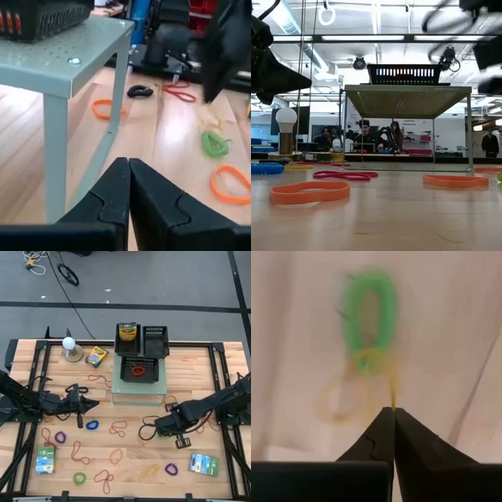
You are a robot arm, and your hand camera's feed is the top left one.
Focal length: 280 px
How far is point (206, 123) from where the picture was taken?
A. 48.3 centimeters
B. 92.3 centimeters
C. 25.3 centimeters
A
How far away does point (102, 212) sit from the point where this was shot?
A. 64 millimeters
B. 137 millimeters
A
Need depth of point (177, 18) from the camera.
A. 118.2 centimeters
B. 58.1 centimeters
B
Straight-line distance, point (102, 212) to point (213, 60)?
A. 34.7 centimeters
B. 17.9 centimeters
A
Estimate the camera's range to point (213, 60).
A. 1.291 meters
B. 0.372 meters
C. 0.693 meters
B
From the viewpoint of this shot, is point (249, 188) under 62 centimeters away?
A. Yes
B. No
A
